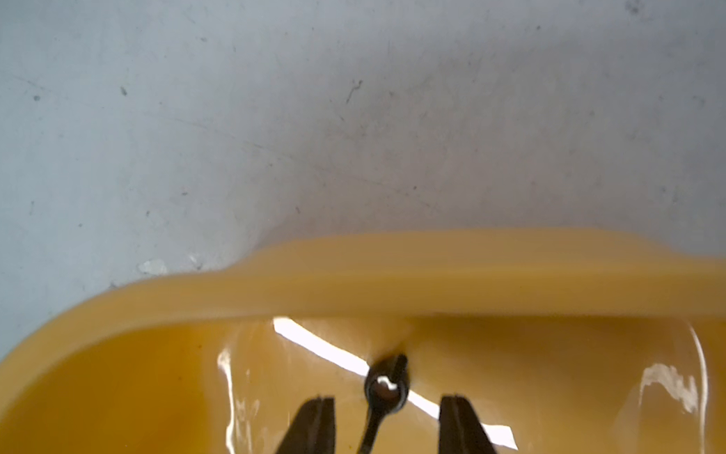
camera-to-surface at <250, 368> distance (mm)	143
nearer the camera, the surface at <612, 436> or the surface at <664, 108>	surface at <664, 108>
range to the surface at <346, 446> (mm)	144
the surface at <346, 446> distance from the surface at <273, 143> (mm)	83
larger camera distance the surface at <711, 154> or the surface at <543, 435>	surface at <543, 435>
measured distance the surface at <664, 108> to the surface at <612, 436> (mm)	81
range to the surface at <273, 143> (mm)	125
